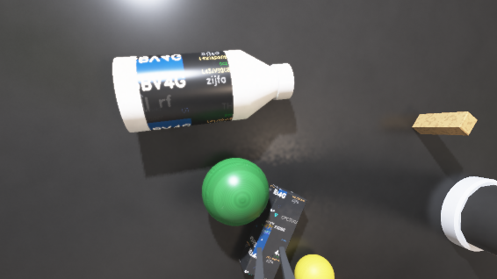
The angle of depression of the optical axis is 77 deg.
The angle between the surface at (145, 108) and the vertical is 63 deg.
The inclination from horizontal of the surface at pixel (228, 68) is 20 deg.
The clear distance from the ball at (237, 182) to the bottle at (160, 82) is 3.2 centimeters.
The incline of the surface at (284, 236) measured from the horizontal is 0 deg.
